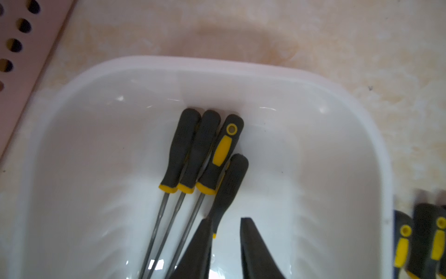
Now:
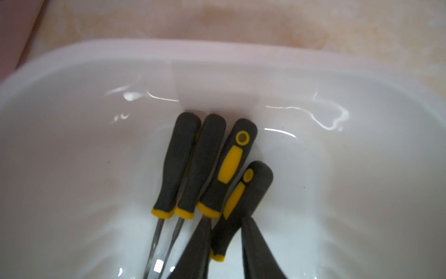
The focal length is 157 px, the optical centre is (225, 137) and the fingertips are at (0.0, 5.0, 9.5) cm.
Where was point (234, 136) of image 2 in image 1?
[225, 128]
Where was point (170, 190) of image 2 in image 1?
[175, 170]
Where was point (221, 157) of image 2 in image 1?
[215, 145]
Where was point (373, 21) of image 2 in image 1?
[334, 35]
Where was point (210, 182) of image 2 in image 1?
[207, 165]
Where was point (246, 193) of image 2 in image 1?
[228, 178]
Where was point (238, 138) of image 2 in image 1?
[228, 129]
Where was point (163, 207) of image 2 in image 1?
[168, 183]
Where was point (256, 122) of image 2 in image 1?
[242, 117]
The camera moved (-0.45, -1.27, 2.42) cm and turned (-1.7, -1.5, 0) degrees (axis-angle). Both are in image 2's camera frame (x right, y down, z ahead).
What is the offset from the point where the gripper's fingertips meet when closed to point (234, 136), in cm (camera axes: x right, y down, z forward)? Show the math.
Same point in image 1: (225, 128)
Lens distortion: small, but non-square pixels can throw off triangulation
Depth ~ 9.4 cm
Right of the camera = (x - centre x) * depth / focal length = (234 - 225) * 9.4 / 157 = 0.5 cm
Down from the camera = (y - centre y) * depth / focal length = (136 - 137) * 9.4 / 157 = -0.1 cm
From the fingertips = (right, down, depth) - fingertips = (0.5, -0.1, 9.4) - (0.0, 5.0, 9.5) = (0.5, -5.1, -0.1) cm
Would the fingertips close on that exact spot? no
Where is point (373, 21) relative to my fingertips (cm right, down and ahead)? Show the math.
Same point in image 1: (334, 35)
Lens distortion: small
Corrected for the turn = (334, 35) rotated by (1.7, 1.5, 0) degrees = (343, 26)
Shift in x = 343 - 373 = -30 px
Pixels from centre = 343 - 225 = 118 px
Depth = (focal length * move right - pixels from centre * move ahead) / shift = (157 * (-0.45) - 118 * 2.42) / (-30) = (-70.65 - 285.56) / (-30) = -356.21 / (-30) = 11.9 cm
Right of the camera ~ 11.3 cm
Down from the camera ~ -8.3 cm
From the fingertips = (right, down, depth) - fingertips = (11.3, -8.3, 11.9) - (0.0, 5.0, 9.5) = (11.3, -13.3, 2.4) cm
Would the fingertips close on that exact spot? no
